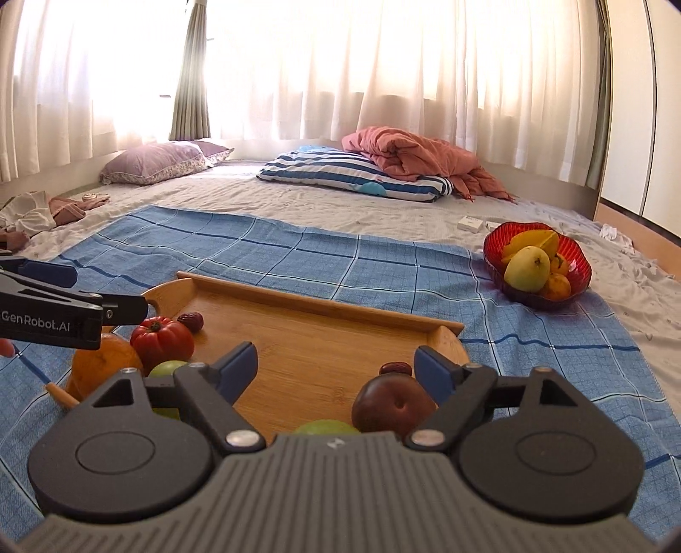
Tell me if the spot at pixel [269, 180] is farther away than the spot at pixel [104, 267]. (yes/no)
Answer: Yes.
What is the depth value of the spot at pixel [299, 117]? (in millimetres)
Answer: Somewhere near 1516 millimetres.
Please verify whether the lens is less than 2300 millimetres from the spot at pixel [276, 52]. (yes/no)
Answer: Yes.
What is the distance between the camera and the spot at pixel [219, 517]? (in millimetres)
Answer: It's about 35 millimetres away.
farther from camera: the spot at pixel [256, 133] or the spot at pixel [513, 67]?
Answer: The more distant is the spot at pixel [256, 133].
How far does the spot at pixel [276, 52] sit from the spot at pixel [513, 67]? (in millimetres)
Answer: Somewhere around 1234 millimetres.
